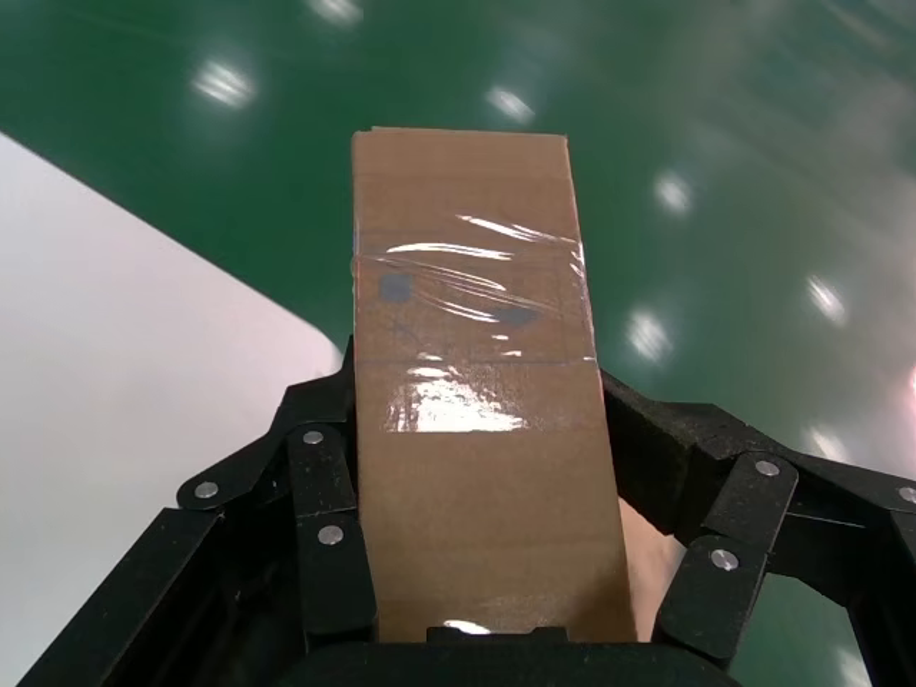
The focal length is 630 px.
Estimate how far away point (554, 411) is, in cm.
12.5
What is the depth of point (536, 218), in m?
0.140
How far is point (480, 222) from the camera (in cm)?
13.8
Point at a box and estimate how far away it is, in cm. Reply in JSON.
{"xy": [485, 478], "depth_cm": 11.9}
